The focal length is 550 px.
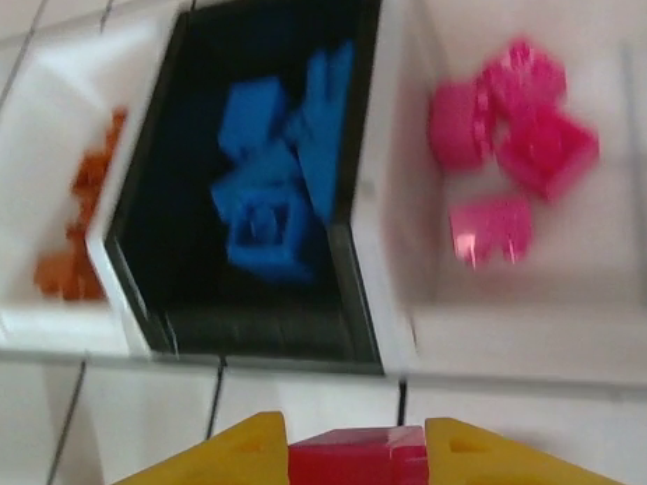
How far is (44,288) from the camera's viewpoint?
329 millimetres

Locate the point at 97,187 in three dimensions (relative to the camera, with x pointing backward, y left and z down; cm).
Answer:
(-35.8, 14.5, -3.5)

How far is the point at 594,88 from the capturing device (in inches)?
10.23

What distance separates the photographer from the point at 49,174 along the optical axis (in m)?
0.354

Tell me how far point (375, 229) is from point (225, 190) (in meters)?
0.122

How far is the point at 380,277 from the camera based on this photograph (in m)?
0.199

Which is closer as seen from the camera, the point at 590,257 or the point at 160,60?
the point at 590,257

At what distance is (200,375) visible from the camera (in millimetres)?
295

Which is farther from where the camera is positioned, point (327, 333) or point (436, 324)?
point (327, 333)

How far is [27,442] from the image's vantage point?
1.077 feet

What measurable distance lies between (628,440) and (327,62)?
0.216 m

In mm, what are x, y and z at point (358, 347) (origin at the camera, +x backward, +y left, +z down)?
(-219, -14, 42)

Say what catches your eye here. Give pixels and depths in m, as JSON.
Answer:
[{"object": "black tray", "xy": [262, 340], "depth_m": 0.244}]

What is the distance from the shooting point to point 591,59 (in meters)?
0.266

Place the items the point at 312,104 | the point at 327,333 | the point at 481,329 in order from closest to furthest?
the point at 481,329
the point at 327,333
the point at 312,104

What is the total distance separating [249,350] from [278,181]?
8.6cm

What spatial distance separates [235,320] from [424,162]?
109 mm

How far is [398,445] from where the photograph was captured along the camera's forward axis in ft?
0.242
